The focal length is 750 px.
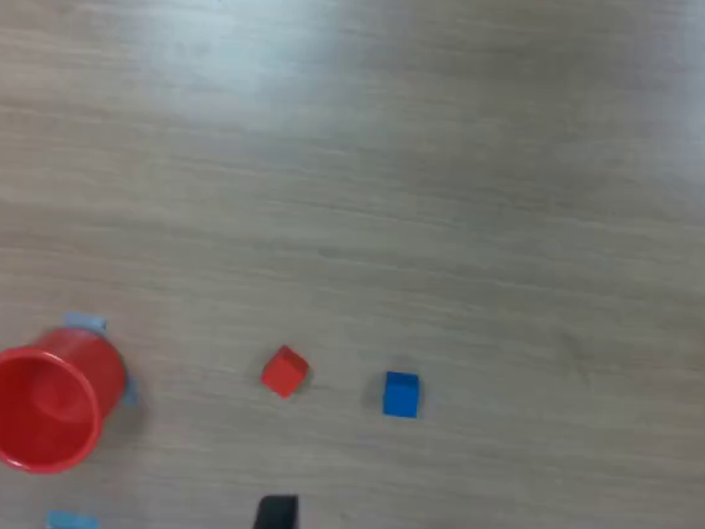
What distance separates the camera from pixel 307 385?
1.954ft

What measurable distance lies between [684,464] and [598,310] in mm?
145

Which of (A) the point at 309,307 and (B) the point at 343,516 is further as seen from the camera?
(B) the point at 343,516

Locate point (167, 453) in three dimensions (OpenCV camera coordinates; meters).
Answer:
(-0.150, 0.153, 0.616)

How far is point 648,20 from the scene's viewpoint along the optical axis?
0.52m

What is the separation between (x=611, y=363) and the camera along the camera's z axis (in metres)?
0.58

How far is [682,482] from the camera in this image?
0.60m

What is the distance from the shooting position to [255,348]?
0.59 metres

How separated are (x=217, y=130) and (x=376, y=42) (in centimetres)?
13.1

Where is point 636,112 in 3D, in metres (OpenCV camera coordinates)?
(0.200, -0.107, 0.532)

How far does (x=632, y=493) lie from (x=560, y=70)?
335mm

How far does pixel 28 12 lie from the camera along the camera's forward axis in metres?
0.54

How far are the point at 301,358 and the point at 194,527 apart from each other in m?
0.18

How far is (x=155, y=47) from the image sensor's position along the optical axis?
53.9 cm

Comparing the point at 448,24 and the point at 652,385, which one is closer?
the point at 448,24

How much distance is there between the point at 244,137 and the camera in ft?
1.81

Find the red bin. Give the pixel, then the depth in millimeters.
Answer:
(40, 403), 600 millimeters

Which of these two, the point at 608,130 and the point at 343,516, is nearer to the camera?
the point at 608,130
